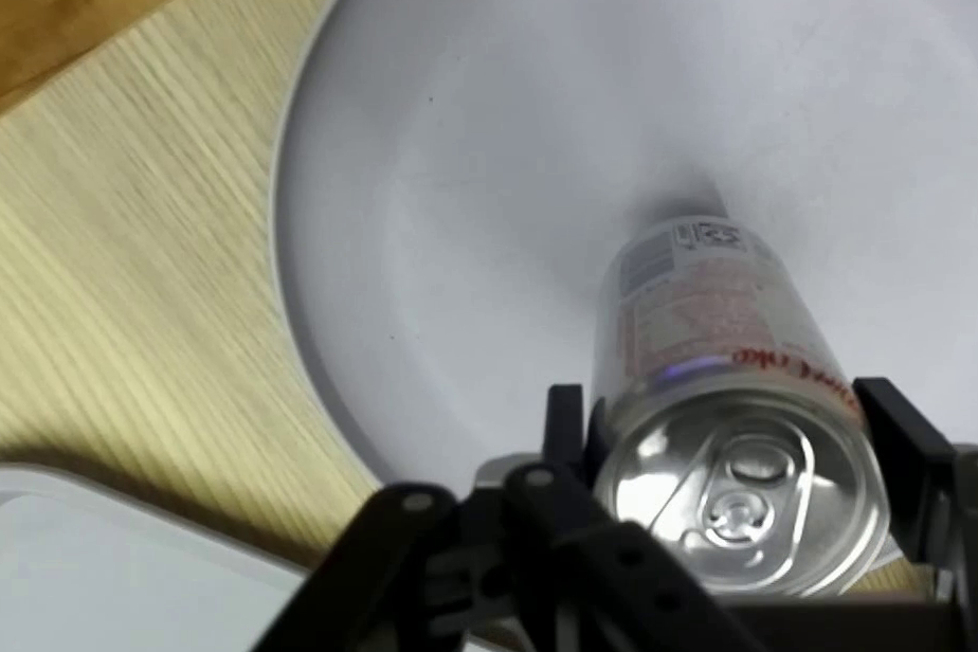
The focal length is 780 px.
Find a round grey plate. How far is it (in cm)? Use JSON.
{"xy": [879, 108], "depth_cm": 23.3}
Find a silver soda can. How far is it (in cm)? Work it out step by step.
Position in the image: (742, 473)
Endpoints: (595, 413), (855, 400)
Span in pixels = √((855 − 595)² + (413 − 400)²) = 260 px
Real span ≈ 4.7 cm
Distance = focal length × real span / span in pixels = 780 × 4.7 / 260 = 14.1 cm
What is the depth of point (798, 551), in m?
0.141
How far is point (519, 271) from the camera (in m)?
0.258
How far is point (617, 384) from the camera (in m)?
0.148
